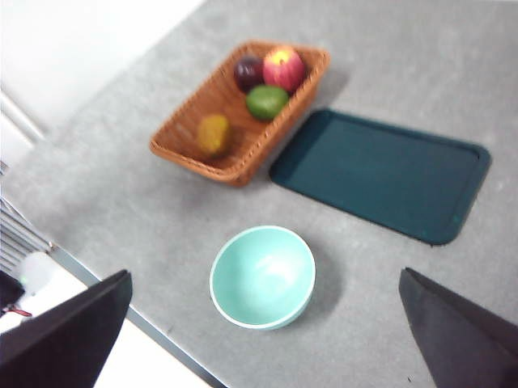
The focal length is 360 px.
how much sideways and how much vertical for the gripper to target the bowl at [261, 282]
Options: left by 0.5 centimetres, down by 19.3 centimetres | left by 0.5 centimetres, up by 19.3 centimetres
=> left by 0.5 centimetres, down by 19.3 centimetres
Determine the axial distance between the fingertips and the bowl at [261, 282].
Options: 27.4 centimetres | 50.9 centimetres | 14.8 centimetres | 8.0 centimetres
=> 27.4 centimetres
